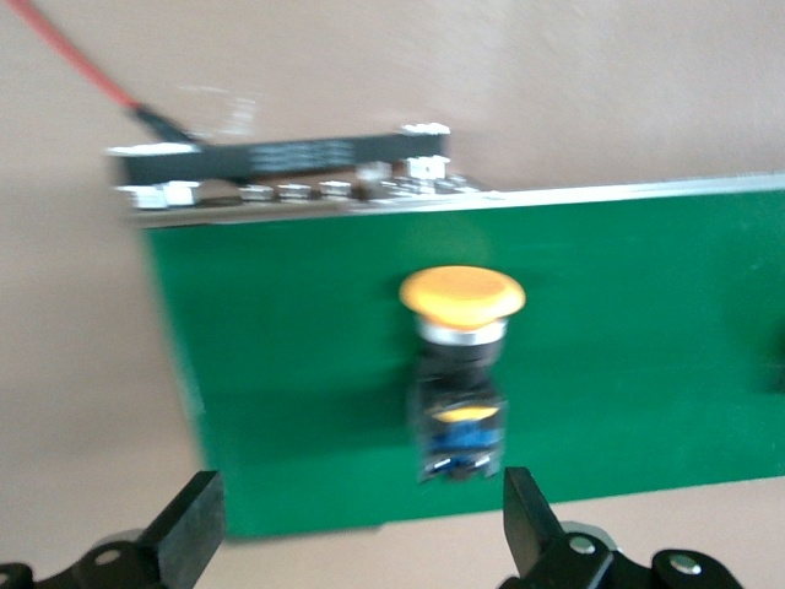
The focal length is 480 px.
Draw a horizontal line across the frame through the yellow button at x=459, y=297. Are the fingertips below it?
Yes.
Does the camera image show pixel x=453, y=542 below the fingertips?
Yes.
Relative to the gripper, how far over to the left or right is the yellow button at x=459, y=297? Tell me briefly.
Something like 33 mm to the right.
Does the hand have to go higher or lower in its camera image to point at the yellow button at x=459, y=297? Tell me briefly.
Move up in the image.
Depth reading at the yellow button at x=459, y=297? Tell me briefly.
Close to 172 mm.
